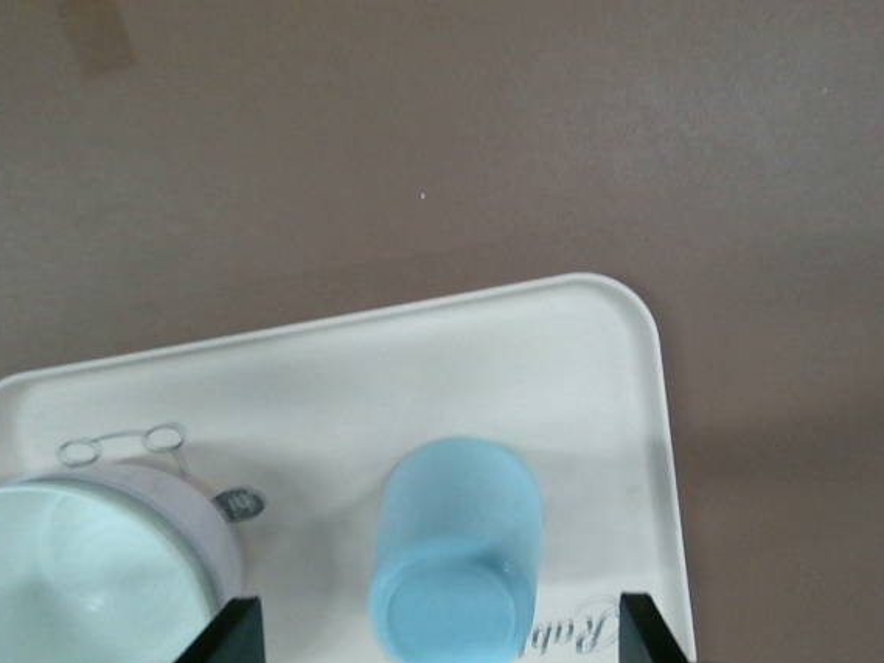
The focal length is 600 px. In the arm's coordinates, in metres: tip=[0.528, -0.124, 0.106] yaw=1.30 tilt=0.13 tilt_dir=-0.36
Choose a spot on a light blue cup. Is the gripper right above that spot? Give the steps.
Light blue cup: at (454, 558)
Going straight down, the gripper lands at: (450, 550)
Error right in the picture ≈ 0.001 m
Error up in the picture ≈ -0.002 m
Picture right, in the arm's axes = (cos(yaw), sin(yaw)) = (cos(1.30), sin(1.30)) = (0.267, 0.964)
Picture up, in the arm's axes = (-sin(yaw), cos(yaw)) = (-0.964, 0.267)
Move = error right · picture right + error up · picture up = 0.001 · (0.267, 0.964) + (-0.002) · (-0.964, 0.267) = (0.002, 0.000) m
Goal = tip + move = (0.528, -0.124) + (0.002, 0.000) = (0.530, -0.124) m
Length of the move = √(0.002² + 0.000²) = 0.002 m
Lined up (within 0.02 m)? 0.002 < 0.02, so yes
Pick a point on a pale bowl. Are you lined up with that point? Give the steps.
Pale bowl: at (89, 583)
Going straight down, the gripper lands at: (450, 550)
Error right in the picture ≈ -0.170 m
Error up in the picture ≈ -0.049 m
Picture right, in the arm's axes = (cos(yaw), sin(yaw)) = (cos(1.30), sin(1.30)) = (0.267, 0.964)
Picture up, in the arm's axes = (-sin(yaw), cos(yaw)) = (-0.964, 0.267)
Move = error right · picture right + error up · picture up = -0.170 · (0.267, 0.964) + (-0.049) · (-0.964, 0.267) = (0.002, -0.177) m
Goal = tip + move = (0.528, -0.124) + (0.002, -0.177) = (0.530, -0.301) m
Length of the move = √(0.002² + (-0.177)²) = 0.177 m
Lined up (within 0.02 m)? 0.177 ≥ 0.02, so no
